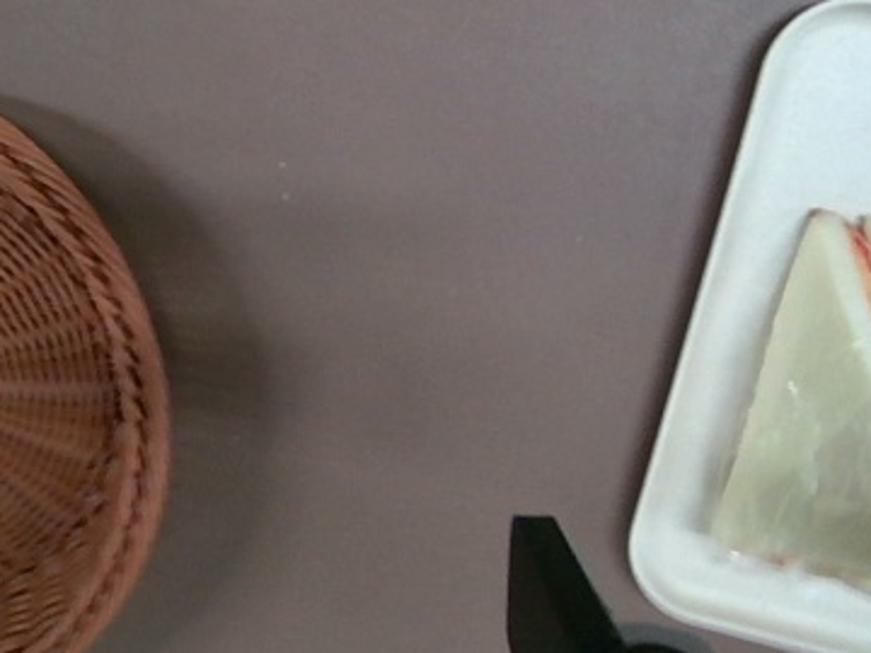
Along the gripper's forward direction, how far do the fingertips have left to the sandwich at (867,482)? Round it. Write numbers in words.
fifteen centimetres
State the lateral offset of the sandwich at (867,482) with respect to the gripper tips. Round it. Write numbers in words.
right: twenty-one centimetres
